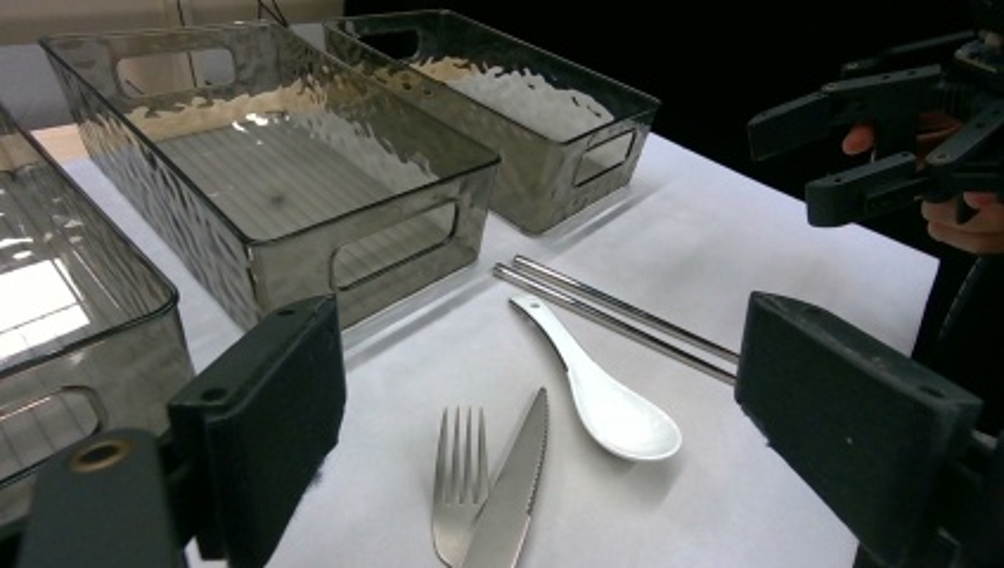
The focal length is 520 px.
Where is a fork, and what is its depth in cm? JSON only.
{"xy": [462, 483], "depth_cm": 22.6}
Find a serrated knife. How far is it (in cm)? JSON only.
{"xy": [503, 521], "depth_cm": 21.0}
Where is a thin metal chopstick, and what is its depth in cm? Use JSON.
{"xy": [507, 273], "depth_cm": 34.2}
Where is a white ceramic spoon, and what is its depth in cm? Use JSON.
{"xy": [628, 424], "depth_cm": 26.3}
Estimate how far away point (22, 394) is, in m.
0.15
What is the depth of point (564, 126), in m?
0.50
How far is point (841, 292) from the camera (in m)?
0.40
